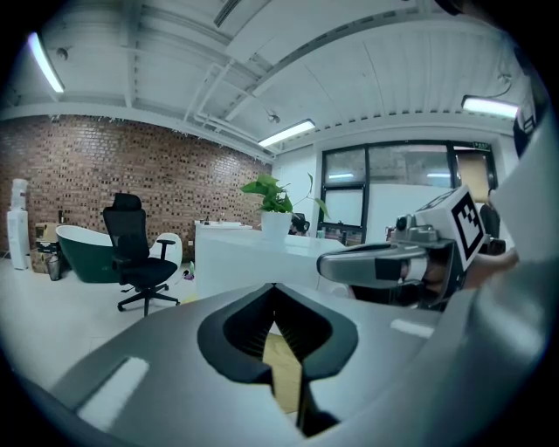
Question: What's the range from the camera to the spot at pixel <192, 226>? Answer in a sentence.
Answer: The spot at pixel <192, 226> sits about 7.4 feet away.

Question: depth check: the spot at pixel <169, 234> vs the spot at pixel <380, 280>, which is farther
Answer in a sentence.
Answer: The spot at pixel <169, 234> is deeper.

Question: Is the spot at pixel <328, 135> farther from the camera than the spot at pixel <360, 118>? Write 1 for yes and 0 for no.
Answer: 1

Question: Now find how far the spot at pixel <360, 118> is from the spot at pixel <380, 280>. Answer in a sentence.
Answer: The distance is about 9.5 feet.

Question: how about the spot at pixel <256, 145>, is it farther than 20 feet from the camera
Write 1 for yes and 0 for no.
Answer: 0

